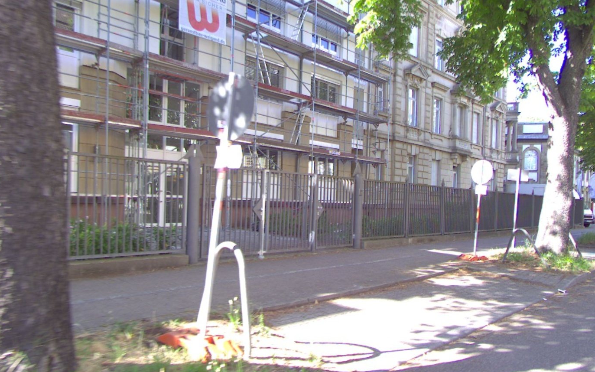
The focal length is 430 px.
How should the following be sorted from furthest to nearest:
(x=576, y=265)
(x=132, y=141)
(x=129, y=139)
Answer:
(x=132, y=141), (x=129, y=139), (x=576, y=265)

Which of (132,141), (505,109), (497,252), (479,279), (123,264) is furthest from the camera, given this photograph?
(505,109)

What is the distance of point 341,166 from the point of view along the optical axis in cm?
2099

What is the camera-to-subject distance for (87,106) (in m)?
12.5

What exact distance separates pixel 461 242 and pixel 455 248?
2261mm

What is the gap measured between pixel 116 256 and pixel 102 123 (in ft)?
20.8

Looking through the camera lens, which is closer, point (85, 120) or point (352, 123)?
point (85, 120)

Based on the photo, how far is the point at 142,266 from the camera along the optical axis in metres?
7.51

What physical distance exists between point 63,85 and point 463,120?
30843 millimetres

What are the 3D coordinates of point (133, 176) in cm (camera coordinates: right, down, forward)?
(-505, -28, 1307)

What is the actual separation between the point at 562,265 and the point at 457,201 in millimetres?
6880

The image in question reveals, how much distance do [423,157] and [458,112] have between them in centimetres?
532

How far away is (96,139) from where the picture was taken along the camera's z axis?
1244cm

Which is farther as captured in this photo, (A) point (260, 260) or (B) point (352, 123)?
(B) point (352, 123)

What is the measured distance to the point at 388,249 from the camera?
11.9 m

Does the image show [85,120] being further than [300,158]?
No

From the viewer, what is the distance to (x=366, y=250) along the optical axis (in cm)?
1166

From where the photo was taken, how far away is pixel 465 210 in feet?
56.9

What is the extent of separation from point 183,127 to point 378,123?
10859 mm

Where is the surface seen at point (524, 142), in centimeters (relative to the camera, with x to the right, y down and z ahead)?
(2287, -419, 4487)

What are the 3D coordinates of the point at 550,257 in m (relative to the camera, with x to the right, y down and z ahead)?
(6.10, 1.68, 10.62)

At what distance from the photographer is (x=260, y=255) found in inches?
380

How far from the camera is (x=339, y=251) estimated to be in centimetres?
1117
